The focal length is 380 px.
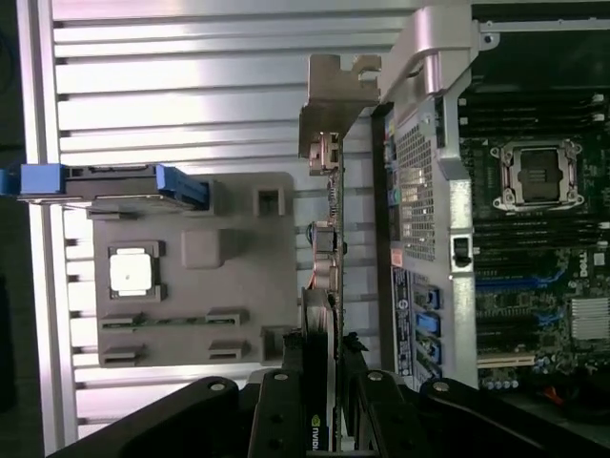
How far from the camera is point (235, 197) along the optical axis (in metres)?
0.409

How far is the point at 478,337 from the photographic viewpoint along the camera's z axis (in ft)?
1.328

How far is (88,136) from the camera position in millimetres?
413

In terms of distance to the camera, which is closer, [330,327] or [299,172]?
[330,327]

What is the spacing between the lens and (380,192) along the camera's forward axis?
403 millimetres

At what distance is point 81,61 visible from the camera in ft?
1.355

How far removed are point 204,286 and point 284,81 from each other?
243mm

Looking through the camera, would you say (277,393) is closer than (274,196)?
Yes

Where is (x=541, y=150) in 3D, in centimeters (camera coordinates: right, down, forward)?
(25.8, -9.0, 40.3)

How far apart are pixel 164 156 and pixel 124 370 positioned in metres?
0.242

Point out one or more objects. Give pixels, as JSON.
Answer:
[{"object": "silver end bracket", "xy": [334, 91]}]

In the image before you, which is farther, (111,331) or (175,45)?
(175,45)

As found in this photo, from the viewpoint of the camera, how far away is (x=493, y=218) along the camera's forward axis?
1.323ft

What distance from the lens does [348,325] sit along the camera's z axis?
1.379 feet

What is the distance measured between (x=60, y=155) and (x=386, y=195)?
1.187ft

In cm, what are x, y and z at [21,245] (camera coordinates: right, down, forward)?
(-94.4, 4.1, 123.8)

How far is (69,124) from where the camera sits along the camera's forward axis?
0.412 metres

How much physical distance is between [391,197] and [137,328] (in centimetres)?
29.5
